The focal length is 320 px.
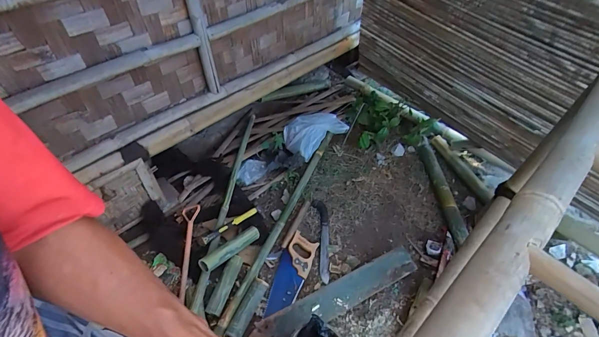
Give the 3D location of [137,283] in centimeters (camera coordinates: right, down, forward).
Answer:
(-16.2, 11.5, 31.6)

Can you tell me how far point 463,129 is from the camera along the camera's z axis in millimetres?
1623

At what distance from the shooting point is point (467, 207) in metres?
1.536

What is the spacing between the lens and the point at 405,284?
1292 mm

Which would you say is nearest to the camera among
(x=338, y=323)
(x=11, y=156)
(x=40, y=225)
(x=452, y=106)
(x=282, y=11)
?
(x=11, y=156)

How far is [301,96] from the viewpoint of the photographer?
6.735 feet

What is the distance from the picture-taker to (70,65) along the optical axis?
970 mm

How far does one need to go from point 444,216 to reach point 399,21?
3.168 ft

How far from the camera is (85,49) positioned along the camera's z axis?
972 mm

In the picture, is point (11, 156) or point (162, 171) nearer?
point (11, 156)

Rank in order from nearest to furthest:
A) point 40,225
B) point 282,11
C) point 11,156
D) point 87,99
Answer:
point 11,156
point 40,225
point 87,99
point 282,11

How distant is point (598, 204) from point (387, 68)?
1125 millimetres

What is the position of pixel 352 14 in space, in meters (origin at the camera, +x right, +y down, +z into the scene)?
(0.296, -0.866, 1.770)

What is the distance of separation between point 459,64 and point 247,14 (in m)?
0.937

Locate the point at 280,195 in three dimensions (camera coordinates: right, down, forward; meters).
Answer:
(-0.093, 0.133, 1.561)

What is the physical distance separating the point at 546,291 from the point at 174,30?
1.783 meters

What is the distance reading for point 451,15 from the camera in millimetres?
1296

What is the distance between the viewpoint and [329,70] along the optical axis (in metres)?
2.290

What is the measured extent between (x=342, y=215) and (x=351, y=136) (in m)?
0.477

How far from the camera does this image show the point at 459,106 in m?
1.542

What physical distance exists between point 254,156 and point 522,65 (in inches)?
49.34

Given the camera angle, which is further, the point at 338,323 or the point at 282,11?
the point at 282,11

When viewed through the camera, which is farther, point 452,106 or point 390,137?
point 390,137
